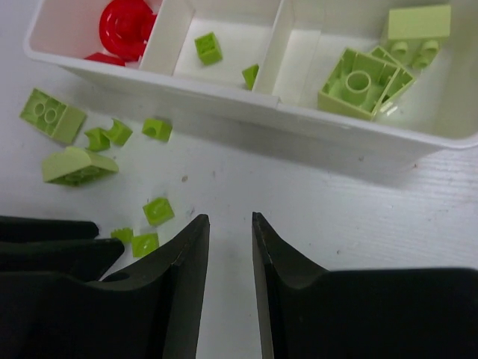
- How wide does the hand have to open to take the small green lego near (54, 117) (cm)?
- about 3.2 cm
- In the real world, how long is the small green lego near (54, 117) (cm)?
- about 5.4 cm
